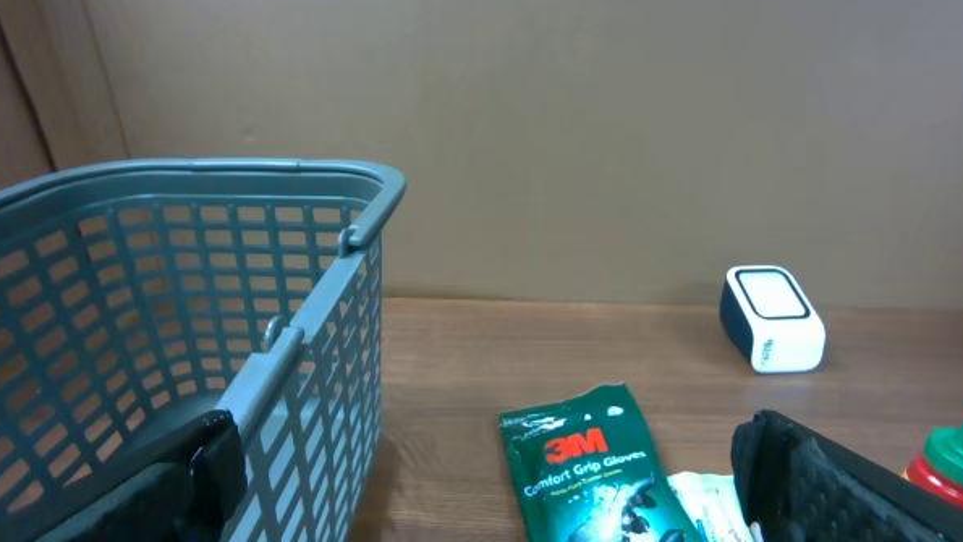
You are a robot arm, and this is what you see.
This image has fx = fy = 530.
1. Estimate how much forward motion is left before the fingertips come level with the crinkled green glove packet. I need it in inches.
approx. 9.9 in
2. fingers to the bottle how far
I need it in inches.
approx. 14.7 in
3. I need to line up with the crinkled green glove packet. How far sideways in inches?
3.1 in right
